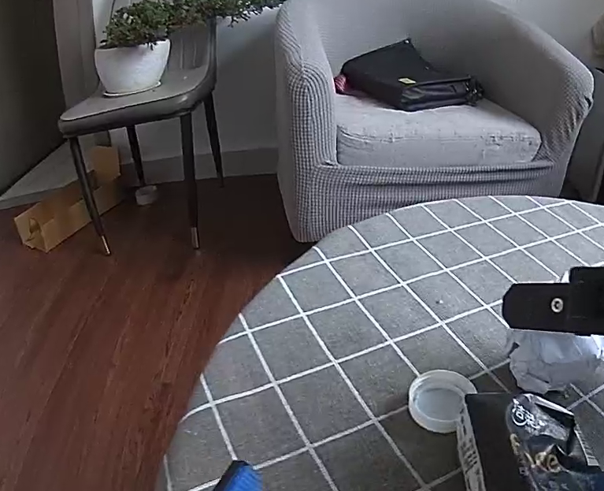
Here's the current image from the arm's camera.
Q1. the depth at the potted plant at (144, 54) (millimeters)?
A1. 1220 millimeters

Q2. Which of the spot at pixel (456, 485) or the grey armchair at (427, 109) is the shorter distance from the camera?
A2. The spot at pixel (456, 485)

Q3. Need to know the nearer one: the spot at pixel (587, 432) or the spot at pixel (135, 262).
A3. The spot at pixel (587, 432)

